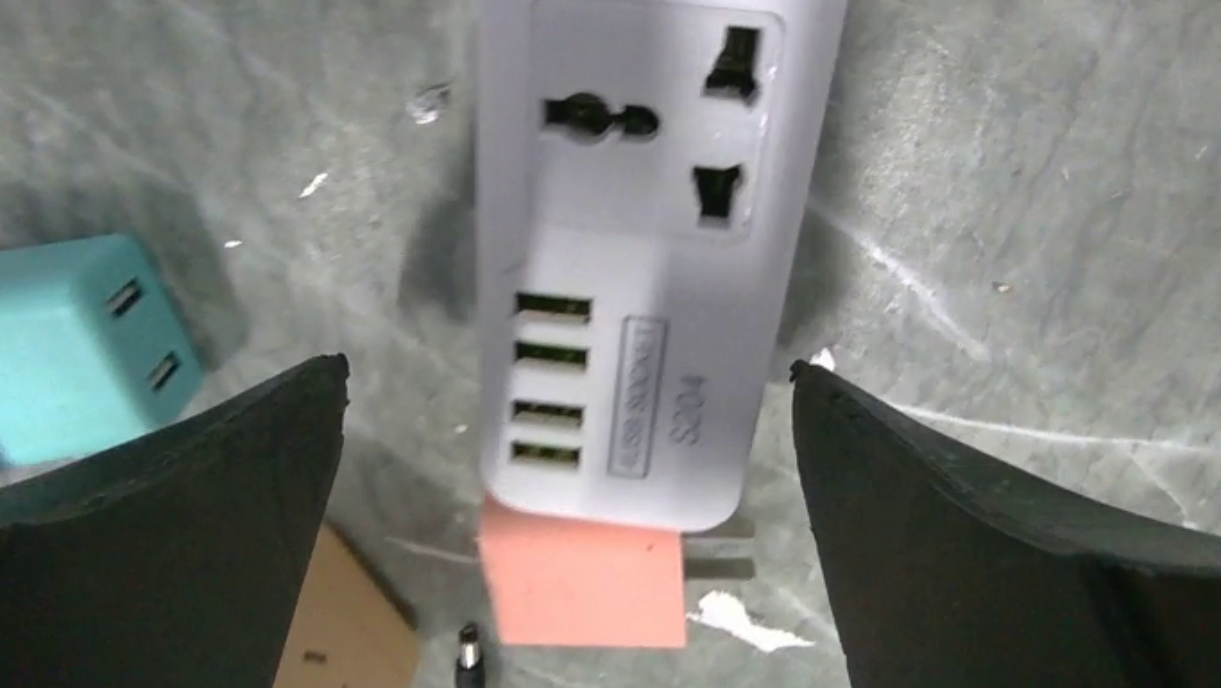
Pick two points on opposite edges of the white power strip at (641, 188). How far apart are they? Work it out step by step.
Physical size: about 4.9 cm
Endpoints: (476, 187), (806, 190)
Apparent size = sqrt((806 - 476)^2 + (190 - 187)^2) = 330 px
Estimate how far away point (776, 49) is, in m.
0.103
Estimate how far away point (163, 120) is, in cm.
15.0
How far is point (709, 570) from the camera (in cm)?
19.4
